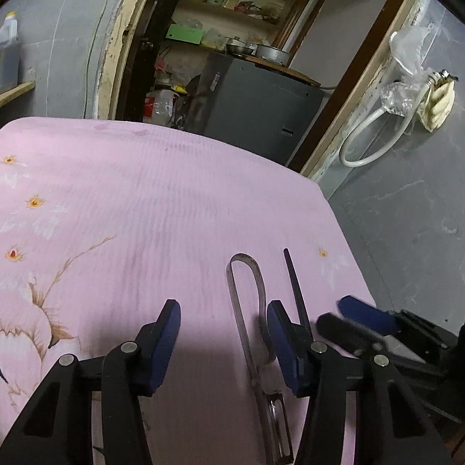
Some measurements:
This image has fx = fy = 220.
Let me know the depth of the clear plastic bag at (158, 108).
Relative to the camera, the clear plastic bag at (158, 108) sits at a depth of 1132 mm.

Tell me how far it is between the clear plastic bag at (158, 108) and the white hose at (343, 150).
Taking depth into account, the clear plastic bag at (158, 108) and the white hose at (343, 150) are 1147 mm apart.

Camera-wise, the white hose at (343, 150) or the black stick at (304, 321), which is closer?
Comparing the white hose at (343, 150) with the black stick at (304, 321), the nearer to the camera is the black stick.

